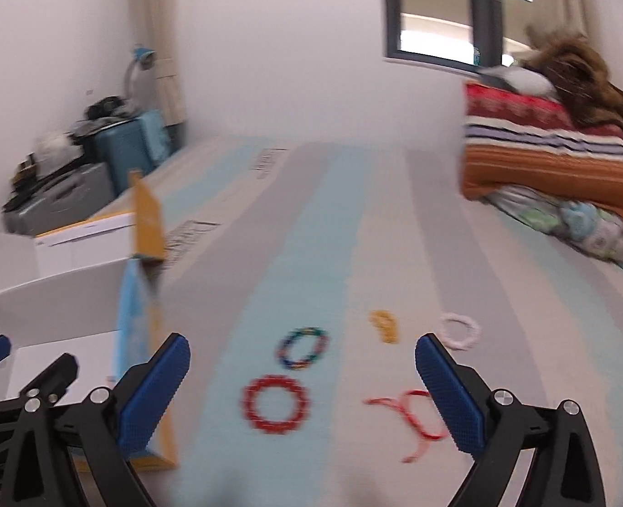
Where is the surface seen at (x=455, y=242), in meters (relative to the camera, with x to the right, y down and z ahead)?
(0.324, -0.027, 0.576)

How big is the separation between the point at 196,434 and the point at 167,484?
71mm

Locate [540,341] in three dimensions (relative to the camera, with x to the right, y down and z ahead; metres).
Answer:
(0.366, 0.136, 0.321)

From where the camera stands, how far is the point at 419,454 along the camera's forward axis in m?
0.220

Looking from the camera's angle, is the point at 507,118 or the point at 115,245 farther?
the point at 507,118

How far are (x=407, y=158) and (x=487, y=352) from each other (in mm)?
868

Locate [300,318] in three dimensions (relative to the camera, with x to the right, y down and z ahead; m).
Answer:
(-0.015, 0.091, 0.388)

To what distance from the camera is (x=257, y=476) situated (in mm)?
208

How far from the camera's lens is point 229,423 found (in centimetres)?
25.5

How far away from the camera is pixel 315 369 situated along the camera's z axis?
1.037 feet

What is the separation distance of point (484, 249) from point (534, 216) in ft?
1.051

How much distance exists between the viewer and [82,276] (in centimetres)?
28.0

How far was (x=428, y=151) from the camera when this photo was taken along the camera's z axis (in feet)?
3.471

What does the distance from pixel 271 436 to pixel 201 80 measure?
1399 millimetres

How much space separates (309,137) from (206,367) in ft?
3.546

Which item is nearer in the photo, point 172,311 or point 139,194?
point 139,194

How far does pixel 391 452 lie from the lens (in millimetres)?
226

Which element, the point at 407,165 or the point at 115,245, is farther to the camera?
the point at 407,165

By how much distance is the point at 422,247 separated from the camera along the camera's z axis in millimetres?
558

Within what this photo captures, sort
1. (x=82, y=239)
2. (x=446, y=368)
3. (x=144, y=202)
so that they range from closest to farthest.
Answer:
(x=446, y=368)
(x=144, y=202)
(x=82, y=239)

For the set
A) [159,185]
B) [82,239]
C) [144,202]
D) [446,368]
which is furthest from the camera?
[159,185]

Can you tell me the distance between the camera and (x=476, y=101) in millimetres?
722

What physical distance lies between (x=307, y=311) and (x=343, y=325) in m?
0.057
